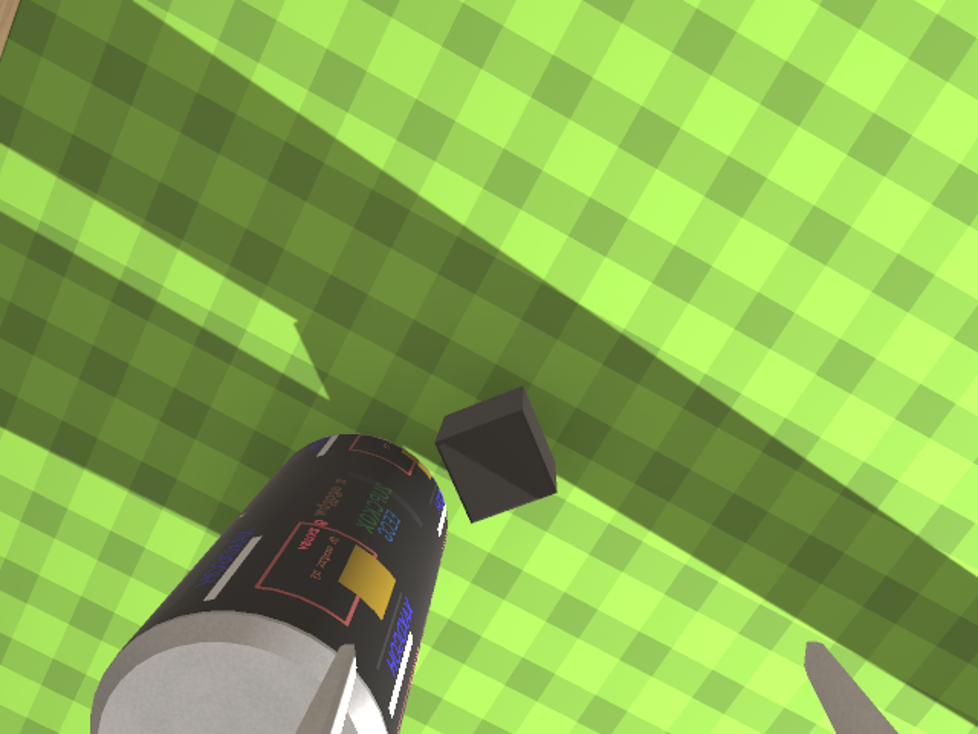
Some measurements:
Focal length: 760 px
<question>Distance, please: fingertips to the cube.
a) 111mm
b) 56mm</question>
<answer>a</answer>
<question>L/R offset to the can from the tips?
a) 59mm to the right
b) 59mm to the left</question>
<answer>b</answer>
<question>What would it take, sideways and vertically, for the arm to point at point (x=906, y=341)?
a) 120mm to the right and 20mm down
b) 120mm to the left and 20mm up
c) 120mm to the left and 20mm down
d) 120mm to the right and 20mm up</question>
<answer>d</answer>
<question>For the fingertips to meet point (x=236, y=116), what sideways, vertical and forward/back shift is required?
a) 102mm to the right, 92mm down and 147mm forward
b) 102mm to the left, 92mm down and 147mm forward
c) 102mm to the left, 92mm up and 147mm forward
d) 102mm to the right, 92mm up and 147mm forward</question>
<answer>c</answer>
<question>Say whether the arm needs to shift left or right to align with point (x=448, y=456).
a) right
b) left</question>
<answer>b</answer>
<question>Distance from the jaw tips to the can along the approach axis?
a) 5mm
b) 9mm
c) 17mm
d) 30mm</question>
<answer>d</answer>
<question>How far is point (x=448, y=456) from me, looking through this camera?
a) 239mm
b) 494mm</question>
<answer>a</answer>
